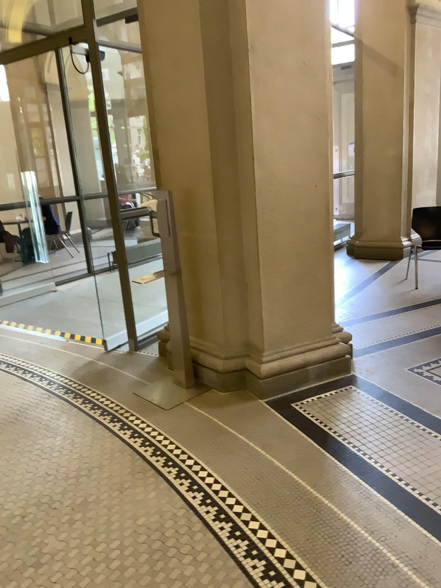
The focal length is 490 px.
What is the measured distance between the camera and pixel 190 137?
3059mm

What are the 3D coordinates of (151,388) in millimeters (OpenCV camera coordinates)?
(-488, 670, 3424)

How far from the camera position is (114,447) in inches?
107

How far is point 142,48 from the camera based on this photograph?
322 cm

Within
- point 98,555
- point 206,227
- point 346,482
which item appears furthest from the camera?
point 206,227

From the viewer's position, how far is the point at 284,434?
2.72 meters

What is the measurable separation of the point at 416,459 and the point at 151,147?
8.28 ft

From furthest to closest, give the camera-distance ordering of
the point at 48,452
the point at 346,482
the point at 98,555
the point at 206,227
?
the point at 206,227 → the point at 48,452 → the point at 346,482 → the point at 98,555

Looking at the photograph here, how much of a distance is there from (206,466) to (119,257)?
2.10 m

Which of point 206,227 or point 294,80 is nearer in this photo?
point 294,80

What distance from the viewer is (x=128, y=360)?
3967 millimetres

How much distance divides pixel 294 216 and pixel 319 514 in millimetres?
1732

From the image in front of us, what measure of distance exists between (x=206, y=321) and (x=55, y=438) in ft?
3.94

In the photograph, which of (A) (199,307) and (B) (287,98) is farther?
(A) (199,307)

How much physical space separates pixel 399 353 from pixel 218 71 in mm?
2361

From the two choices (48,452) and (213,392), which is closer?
(48,452)

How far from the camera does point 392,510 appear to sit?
2090 mm

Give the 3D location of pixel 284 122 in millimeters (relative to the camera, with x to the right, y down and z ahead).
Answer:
(373, -1004, 2885)

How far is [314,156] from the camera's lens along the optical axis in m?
3.08

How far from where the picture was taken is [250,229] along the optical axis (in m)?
3.01

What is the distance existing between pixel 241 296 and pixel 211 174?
2.61 ft

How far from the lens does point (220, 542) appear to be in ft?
6.51

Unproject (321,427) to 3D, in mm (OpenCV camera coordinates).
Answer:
(565, 761, 2762)
